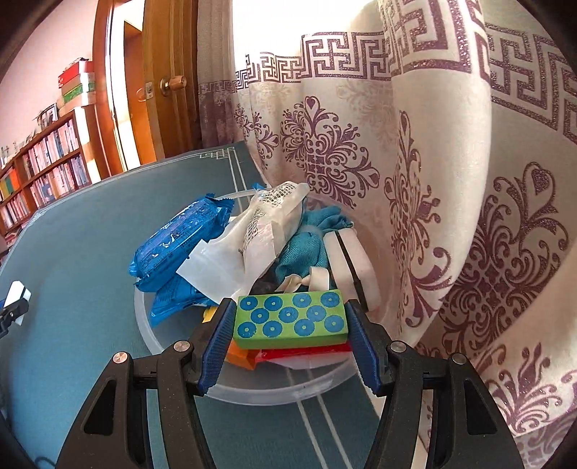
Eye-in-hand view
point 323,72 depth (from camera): 15.7 centimetres.
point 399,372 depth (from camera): 6.0 centimetres.
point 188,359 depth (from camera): 6.9 centimetres.
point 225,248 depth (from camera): 13.0 centimetres.
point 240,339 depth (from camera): 10.6 centimetres.
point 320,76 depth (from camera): 16.1 centimetres.
